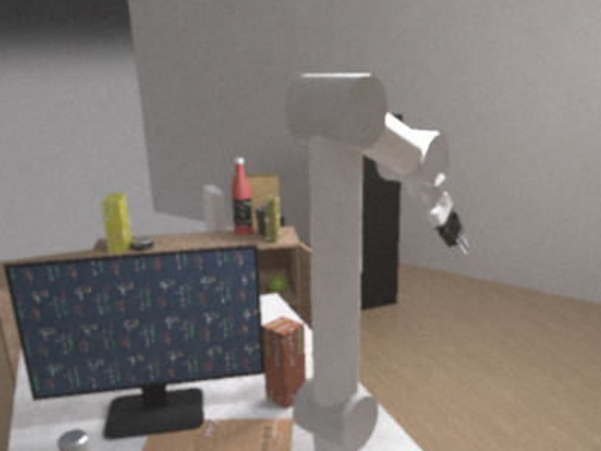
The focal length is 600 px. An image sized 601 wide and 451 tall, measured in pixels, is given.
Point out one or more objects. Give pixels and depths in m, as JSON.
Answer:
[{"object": "monitor", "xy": [140, 330], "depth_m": 1.307}, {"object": "box", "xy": [283, 360], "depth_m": 1.338}]

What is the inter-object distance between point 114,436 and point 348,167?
0.812 metres

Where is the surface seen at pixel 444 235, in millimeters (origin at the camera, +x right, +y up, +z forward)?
(311, -23, 1291)

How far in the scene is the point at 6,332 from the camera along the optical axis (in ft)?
6.299

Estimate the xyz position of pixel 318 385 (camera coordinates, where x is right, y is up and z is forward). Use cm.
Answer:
(3.2, -27.9, 102.5)

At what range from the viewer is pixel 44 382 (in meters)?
1.301

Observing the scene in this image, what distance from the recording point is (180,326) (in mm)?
1320

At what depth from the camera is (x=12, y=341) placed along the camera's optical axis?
194.2cm

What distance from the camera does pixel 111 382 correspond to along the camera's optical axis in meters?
1.327

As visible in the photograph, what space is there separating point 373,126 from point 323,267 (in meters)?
0.232

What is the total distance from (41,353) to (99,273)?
224 millimetres

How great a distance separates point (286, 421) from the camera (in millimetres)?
1324

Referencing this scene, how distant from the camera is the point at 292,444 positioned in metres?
1.246

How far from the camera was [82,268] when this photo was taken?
49.20 inches
